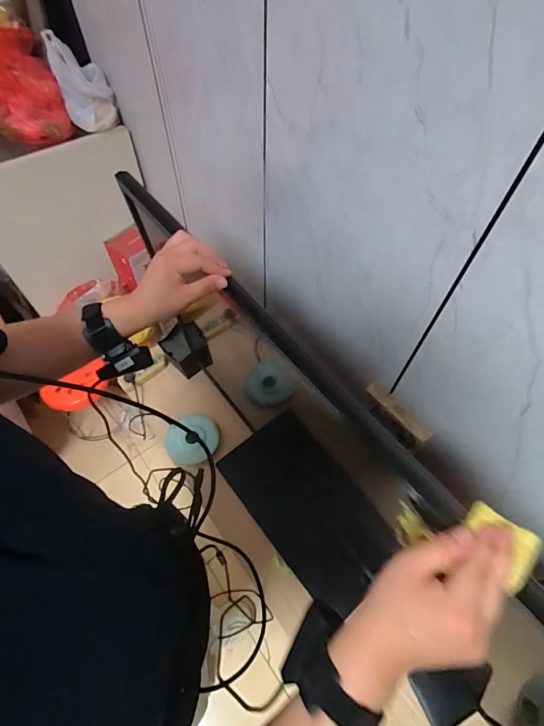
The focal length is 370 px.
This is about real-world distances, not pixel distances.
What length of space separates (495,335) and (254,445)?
2.514ft

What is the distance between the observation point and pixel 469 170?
1.278ft

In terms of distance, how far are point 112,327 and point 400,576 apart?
1.370 feet

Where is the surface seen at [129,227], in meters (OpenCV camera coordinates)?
(-0.497, -0.471, 1.293)

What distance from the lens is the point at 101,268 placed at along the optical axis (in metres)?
1.350

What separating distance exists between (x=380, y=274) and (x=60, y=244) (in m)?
1.184

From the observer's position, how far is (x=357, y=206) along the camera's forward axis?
21.69 inches

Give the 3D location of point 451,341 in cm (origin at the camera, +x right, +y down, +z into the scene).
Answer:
(25.9, -3.1, 53.6)

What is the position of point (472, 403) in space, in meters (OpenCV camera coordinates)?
(0.310, 0.063, 0.572)

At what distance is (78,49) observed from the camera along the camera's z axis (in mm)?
1147

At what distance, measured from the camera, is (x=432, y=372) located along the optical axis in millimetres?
608

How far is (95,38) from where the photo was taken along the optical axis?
1.080m

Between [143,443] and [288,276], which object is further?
[143,443]

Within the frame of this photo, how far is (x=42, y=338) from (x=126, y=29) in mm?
990

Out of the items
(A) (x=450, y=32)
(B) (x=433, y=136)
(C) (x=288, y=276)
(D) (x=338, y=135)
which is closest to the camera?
(A) (x=450, y=32)

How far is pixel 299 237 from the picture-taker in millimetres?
733

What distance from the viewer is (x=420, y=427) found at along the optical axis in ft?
2.300

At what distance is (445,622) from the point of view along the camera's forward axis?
271 mm

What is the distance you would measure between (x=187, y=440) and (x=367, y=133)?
879 mm

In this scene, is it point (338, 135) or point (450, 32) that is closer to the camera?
point (450, 32)

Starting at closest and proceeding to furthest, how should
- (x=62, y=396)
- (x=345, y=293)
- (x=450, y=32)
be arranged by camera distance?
(x=450, y=32) < (x=345, y=293) < (x=62, y=396)

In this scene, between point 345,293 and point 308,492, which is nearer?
point 345,293

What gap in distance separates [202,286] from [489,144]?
34.6 cm
